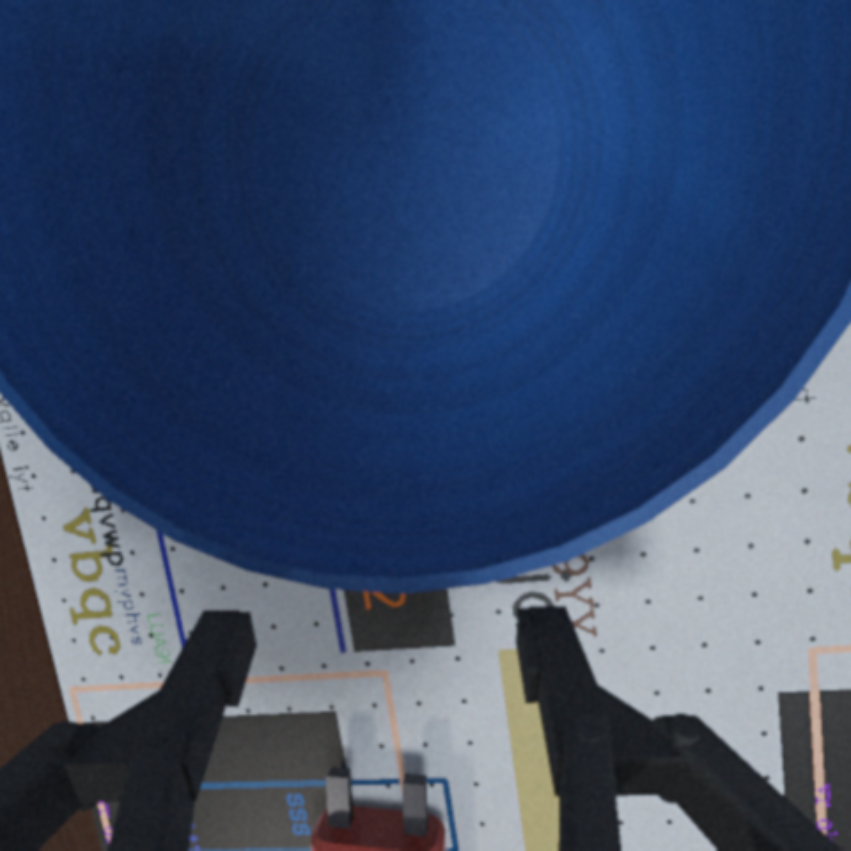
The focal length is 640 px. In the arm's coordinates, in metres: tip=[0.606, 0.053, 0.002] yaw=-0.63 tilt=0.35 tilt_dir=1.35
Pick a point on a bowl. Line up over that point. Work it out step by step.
Bowl: at (405, 250)
Where the gripper would land: (421, 543)
Gap right in the image ≈ -0.002 m
Gap up in the image ≈ 0.078 m
Image right, in the arm's axes = (cos(yaw), sin(yaw)) = (cos(-0.63), sin(-0.63)) = (0.808, -0.589)
Image up, in the arm's axes = (-sin(yaw), cos(yaw)) = (0.589, 0.808)
Move = gap right × image right + gap up × image up = -0.002 × (0.808, -0.589) + 0.078 × (0.589, 0.808) = (0.044, 0.064) m
Goal = tip + move = (0.606, 0.053) + (0.044, 0.064) = (0.650, 0.117) m
Length of the move = √(0.044² + 0.064²) = 0.078 m
Lined up before moving (within 0.02 m)? 0.078 ≥ 0.02, so no
